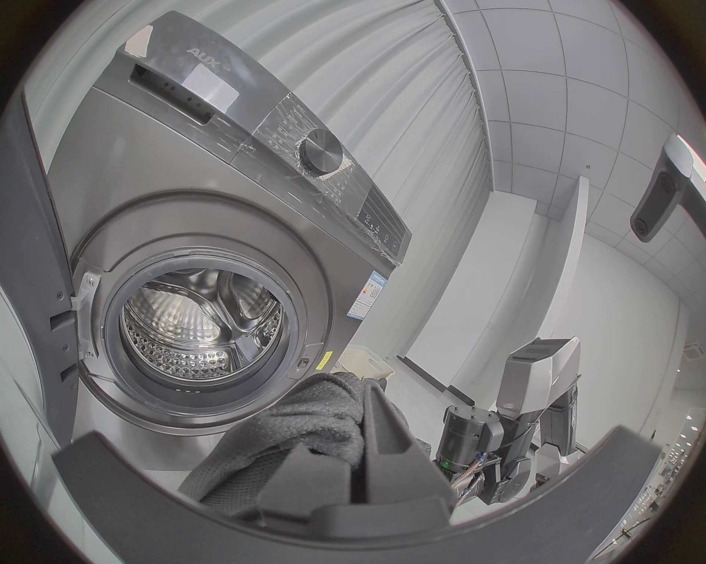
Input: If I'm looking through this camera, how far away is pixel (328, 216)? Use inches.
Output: ~11.0 in
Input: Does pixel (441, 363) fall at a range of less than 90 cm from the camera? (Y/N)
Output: N
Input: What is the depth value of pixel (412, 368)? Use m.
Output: ~2.321 m
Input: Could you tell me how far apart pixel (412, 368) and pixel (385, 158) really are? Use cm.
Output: ~237.5 cm
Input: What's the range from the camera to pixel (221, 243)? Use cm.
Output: ~21.2 cm
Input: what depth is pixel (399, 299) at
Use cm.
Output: ~170.3 cm
